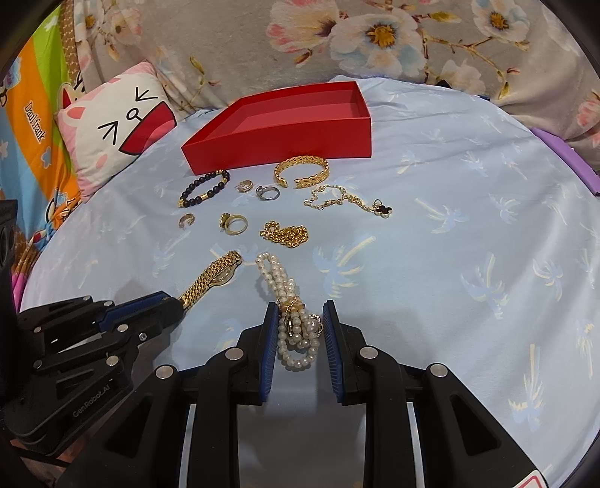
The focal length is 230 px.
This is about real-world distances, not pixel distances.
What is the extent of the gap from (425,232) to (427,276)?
42 millimetres

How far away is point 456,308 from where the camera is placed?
0.12 metres

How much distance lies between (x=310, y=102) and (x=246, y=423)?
49.6cm

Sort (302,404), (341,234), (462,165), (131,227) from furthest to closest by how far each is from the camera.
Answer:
(131,227), (462,165), (341,234), (302,404)

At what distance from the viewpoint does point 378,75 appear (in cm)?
42.1

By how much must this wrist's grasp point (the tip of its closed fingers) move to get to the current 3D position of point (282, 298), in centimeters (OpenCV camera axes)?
(-1.2, -1.2, -0.5)

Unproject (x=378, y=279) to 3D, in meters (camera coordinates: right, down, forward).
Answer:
(0.049, 0.017, 0.142)

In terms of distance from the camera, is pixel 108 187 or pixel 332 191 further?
pixel 108 187

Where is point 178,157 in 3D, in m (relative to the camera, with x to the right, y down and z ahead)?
(-0.232, -0.179, 0.369)

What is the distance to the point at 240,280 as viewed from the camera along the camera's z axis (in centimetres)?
15.9

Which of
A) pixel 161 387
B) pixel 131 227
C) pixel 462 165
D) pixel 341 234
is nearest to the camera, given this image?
pixel 161 387

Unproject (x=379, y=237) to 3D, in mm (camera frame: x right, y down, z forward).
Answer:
(57, -11, 164)

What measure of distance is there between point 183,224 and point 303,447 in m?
0.22

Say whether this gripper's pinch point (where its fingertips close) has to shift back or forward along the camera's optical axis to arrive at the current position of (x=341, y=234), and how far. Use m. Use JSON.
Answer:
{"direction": "forward", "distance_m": 0.044}

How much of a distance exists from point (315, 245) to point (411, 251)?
0.07 m

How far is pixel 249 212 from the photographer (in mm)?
211

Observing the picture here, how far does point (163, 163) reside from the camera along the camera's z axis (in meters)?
0.37

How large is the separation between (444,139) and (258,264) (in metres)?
0.32

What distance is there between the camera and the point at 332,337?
0.09m

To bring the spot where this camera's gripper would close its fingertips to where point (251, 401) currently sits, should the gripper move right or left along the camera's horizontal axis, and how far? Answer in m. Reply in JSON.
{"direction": "left", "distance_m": 0.018}

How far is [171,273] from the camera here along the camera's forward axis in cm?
17.7

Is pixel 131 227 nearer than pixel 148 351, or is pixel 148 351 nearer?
pixel 148 351

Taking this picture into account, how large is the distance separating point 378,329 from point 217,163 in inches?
10.59

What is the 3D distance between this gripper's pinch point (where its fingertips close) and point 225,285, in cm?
6.4

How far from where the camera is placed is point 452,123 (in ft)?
0.92

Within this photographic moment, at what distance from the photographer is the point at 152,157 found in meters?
0.43

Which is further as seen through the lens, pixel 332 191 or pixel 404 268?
pixel 332 191
